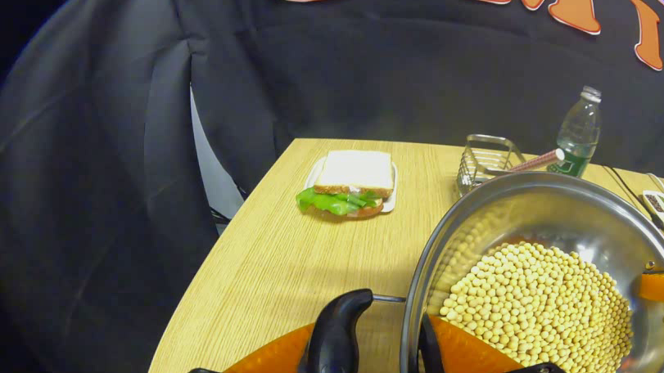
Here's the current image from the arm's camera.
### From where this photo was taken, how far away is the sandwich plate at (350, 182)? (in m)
0.27 m

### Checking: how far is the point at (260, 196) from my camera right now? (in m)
0.34 m

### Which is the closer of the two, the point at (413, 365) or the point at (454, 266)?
The point at (413, 365)

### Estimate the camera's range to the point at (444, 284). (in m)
0.16 m

